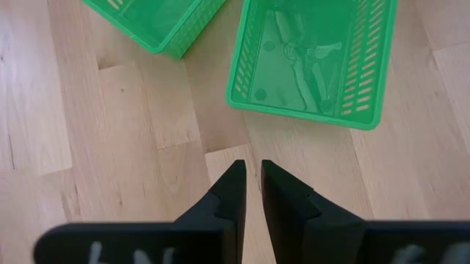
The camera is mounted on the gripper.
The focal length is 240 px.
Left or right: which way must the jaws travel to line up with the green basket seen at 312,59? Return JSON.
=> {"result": "right"}
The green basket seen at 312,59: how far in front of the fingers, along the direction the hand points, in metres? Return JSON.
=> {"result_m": 0.147}
